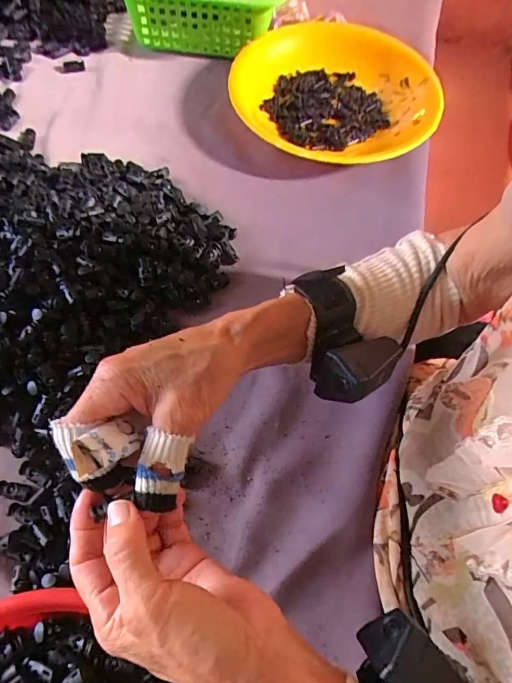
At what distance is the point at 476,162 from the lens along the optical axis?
6.024ft

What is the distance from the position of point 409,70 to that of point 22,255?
1.811ft

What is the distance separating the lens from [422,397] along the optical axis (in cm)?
37.0

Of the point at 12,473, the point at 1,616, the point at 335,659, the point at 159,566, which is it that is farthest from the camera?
the point at 12,473

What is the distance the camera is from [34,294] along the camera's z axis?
366 mm

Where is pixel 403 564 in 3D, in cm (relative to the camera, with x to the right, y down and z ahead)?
(11.0, 17.3, 30.9)

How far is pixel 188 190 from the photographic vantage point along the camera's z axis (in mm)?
499

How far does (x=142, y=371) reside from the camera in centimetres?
21.6

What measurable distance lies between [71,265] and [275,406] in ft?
0.741

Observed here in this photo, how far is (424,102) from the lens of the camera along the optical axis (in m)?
0.573

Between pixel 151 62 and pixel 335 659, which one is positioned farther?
pixel 151 62

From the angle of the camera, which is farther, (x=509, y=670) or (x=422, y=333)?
(x=422, y=333)

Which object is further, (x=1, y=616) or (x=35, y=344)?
(x=35, y=344)

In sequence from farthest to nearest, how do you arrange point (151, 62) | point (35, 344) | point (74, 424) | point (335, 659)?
point (151, 62) → point (35, 344) → point (335, 659) → point (74, 424)

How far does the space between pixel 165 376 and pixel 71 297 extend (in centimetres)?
19.7

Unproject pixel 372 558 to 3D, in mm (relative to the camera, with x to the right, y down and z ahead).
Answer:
(90, 176, 322)

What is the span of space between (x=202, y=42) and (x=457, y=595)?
2.345 feet

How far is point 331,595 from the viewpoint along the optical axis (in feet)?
1.021

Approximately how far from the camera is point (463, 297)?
339 mm

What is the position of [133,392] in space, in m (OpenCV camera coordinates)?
(-0.065, 0.029, 0.213)

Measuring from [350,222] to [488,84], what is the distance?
159.1 cm

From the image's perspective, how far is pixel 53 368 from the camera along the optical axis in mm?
352

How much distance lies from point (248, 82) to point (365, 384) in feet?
1.459
